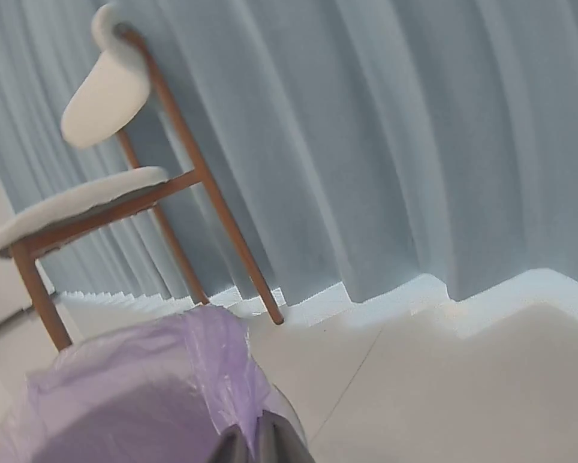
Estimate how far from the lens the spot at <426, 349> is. approximately 43.2 cm
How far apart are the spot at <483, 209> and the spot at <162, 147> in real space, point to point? approximately 76.9 cm
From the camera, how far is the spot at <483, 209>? approximately 44.2 cm
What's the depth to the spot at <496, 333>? approximately 38.7 cm
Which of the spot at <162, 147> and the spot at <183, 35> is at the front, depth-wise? the spot at <183, 35>
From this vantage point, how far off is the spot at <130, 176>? approximately 51.8 cm
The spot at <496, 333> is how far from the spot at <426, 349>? approximately 10.7 cm
